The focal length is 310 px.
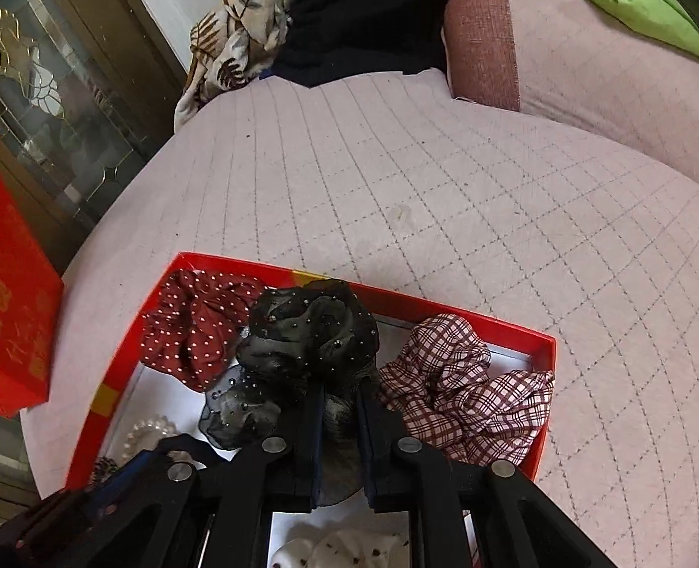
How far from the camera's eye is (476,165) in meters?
0.240

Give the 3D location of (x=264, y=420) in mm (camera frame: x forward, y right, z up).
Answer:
(102, -31, -50)

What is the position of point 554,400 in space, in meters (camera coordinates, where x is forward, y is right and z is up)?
(0.128, 0.110, -0.059)

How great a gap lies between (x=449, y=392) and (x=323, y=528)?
0.092m

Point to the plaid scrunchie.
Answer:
(464, 385)

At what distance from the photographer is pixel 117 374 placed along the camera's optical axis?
0.579 feet

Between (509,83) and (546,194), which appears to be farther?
(509,83)

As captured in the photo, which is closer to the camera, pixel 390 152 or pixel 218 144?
pixel 390 152

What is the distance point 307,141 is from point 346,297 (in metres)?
0.268

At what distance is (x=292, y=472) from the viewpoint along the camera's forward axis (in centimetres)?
6.6

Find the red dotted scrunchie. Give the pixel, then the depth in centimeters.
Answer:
(195,331), 16.5 centimeters

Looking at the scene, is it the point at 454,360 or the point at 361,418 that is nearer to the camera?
the point at 361,418

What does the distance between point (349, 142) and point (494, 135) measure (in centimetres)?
15.2

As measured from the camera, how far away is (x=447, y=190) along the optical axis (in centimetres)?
23.0

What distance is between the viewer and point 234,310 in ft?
0.579

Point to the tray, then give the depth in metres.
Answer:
(472, 325), 0.139 metres

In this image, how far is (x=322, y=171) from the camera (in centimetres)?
28.0

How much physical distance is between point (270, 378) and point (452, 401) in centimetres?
7.1

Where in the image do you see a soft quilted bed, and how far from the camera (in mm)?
[439, 186], 235 mm

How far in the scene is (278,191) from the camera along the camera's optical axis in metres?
0.279

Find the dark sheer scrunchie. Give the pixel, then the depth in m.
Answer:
[304,355], 0.103 m

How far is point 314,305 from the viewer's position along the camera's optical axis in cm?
10.6
